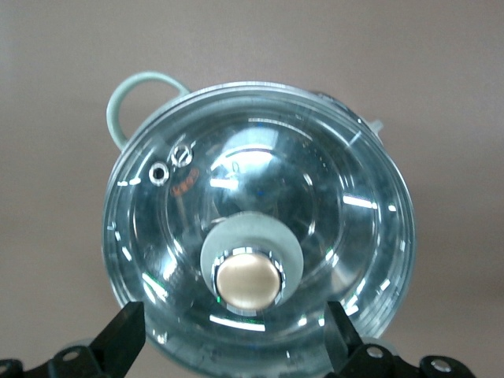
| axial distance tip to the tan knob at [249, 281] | 1.6 centimetres |
